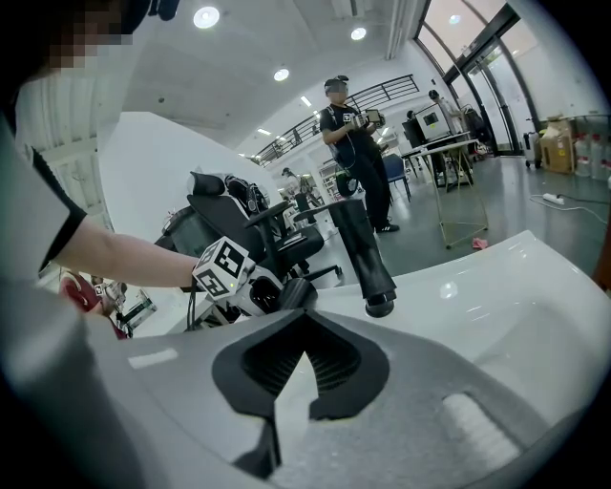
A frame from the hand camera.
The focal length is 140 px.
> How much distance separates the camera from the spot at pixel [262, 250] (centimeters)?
104.4
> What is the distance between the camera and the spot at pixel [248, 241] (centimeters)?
90.8
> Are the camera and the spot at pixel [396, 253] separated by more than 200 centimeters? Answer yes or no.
No
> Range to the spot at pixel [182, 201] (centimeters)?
182.4
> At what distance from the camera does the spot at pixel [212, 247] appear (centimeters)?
23.4
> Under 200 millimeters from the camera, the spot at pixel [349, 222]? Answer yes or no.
Yes
